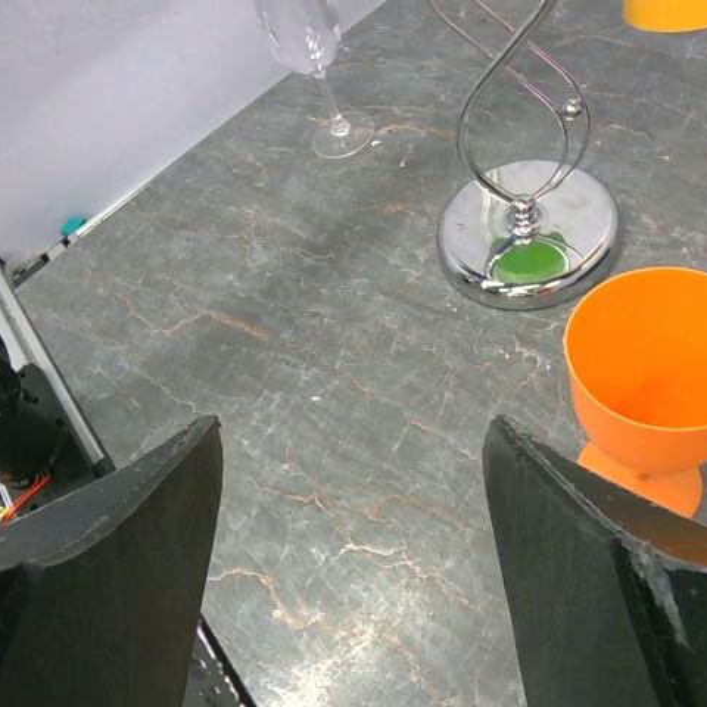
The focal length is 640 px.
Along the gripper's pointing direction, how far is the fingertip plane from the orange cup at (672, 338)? 126 mm.
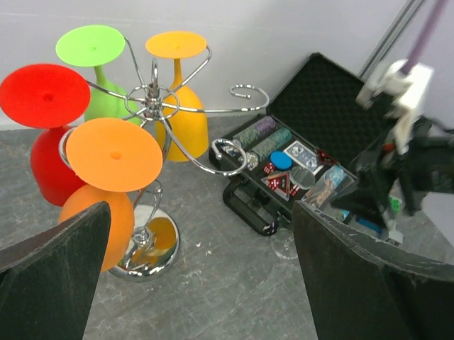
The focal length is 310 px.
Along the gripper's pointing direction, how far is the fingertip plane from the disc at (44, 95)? 147 mm.
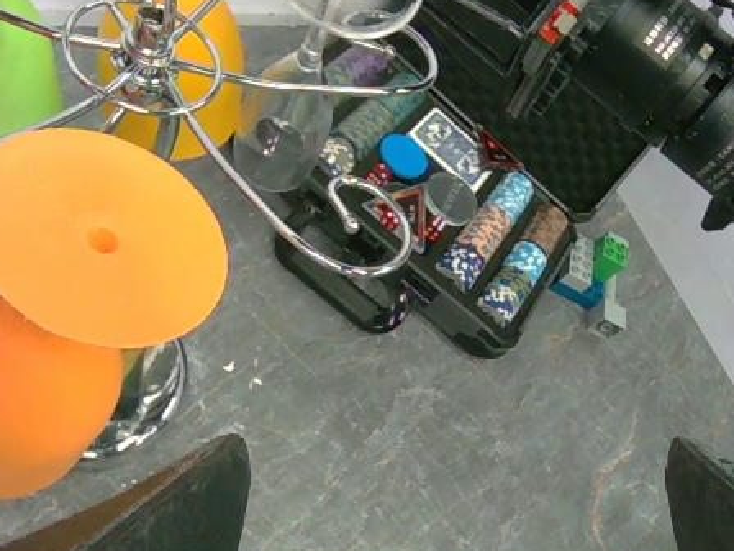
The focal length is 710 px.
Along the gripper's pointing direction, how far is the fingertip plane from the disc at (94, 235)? 89 mm.
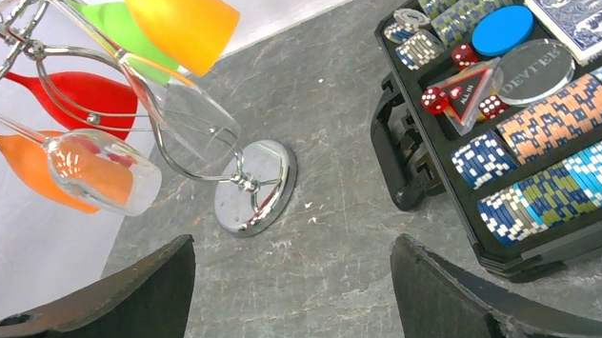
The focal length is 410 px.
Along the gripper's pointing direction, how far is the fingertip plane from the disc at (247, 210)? 253 mm.
